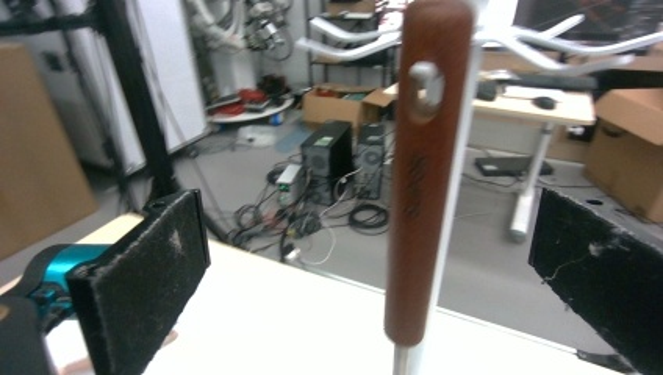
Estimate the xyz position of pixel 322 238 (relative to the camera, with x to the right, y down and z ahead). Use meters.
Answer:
(-0.045, 0.251, 1.649)

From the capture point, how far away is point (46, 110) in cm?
155.1

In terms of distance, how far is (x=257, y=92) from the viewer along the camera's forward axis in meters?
2.85

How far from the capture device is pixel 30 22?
99.4cm

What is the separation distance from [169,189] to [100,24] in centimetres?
66.1

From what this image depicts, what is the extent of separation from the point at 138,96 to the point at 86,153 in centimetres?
110.6

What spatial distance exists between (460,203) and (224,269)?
1.55 meters

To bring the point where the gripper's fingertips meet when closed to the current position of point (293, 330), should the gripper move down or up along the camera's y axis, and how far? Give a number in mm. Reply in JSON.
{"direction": "down", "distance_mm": 202}

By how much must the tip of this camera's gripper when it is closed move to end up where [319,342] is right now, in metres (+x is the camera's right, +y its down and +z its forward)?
(-0.026, 0.211, 0.358)

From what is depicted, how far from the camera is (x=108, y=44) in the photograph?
1.19 m

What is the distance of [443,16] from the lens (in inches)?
3.09

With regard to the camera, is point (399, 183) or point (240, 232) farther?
point (240, 232)

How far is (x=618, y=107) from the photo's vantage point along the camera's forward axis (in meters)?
1.69

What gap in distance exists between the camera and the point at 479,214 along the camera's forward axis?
5.791 ft

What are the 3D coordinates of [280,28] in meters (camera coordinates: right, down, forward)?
(-0.451, -1.381, 2.967)

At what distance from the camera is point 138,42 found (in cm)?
124.1

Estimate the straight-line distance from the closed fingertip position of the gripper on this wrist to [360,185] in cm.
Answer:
174.8

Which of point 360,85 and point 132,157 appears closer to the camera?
point 132,157

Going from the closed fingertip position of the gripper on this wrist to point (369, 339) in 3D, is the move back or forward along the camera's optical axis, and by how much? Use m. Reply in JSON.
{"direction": "forward", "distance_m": 0.360}

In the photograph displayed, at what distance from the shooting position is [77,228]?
174.3 centimetres

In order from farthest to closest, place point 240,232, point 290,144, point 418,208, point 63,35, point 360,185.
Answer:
1. point 290,144
2. point 360,185
3. point 240,232
4. point 63,35
5. point 418,208

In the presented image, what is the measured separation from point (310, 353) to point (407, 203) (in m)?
0.42

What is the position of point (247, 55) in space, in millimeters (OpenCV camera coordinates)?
(-715, -1111, 2872)

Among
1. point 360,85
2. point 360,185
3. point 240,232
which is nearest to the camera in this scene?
point 240,232

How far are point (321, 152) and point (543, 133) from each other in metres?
1.06

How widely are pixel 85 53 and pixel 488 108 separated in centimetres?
156.9
